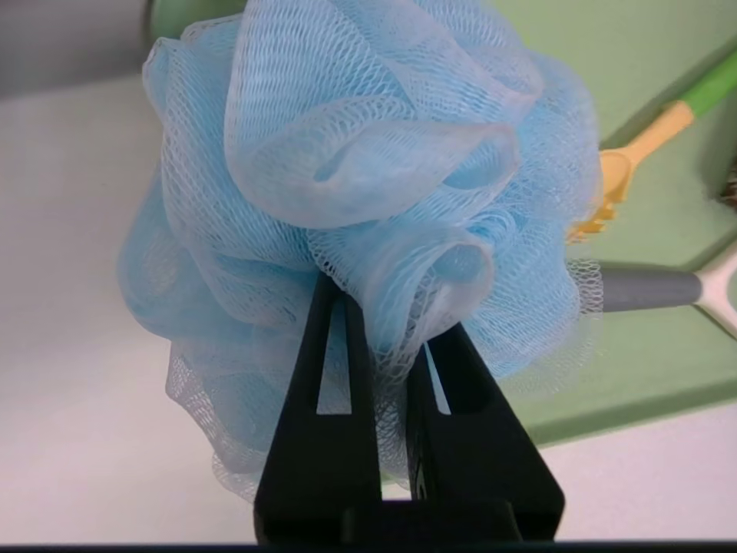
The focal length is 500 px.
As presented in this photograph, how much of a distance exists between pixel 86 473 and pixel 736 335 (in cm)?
35.8

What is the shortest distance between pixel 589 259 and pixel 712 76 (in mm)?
112

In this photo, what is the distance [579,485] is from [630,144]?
0.619 ft

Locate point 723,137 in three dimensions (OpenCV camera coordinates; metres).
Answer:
(0.194, -0.076, 0.284)

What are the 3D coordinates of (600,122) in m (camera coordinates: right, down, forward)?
(0.123, -0.082, 0.272)

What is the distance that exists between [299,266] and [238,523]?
181 millimetres

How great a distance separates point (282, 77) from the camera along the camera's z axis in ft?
0.429

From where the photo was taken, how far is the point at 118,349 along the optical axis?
0.789 feet

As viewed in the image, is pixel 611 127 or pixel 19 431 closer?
pixel 19 431

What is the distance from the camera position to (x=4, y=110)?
0.224 metres

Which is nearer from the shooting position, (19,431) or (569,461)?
(19,431)

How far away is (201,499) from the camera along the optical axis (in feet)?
0.830

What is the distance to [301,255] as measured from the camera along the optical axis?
0.471 feet

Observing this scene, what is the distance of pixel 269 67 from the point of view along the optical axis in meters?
0.130

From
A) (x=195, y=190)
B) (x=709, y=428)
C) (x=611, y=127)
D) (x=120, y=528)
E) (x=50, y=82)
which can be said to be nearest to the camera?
(x=195, y=190)

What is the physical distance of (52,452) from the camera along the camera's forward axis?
0.238m

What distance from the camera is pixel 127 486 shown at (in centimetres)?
24.6
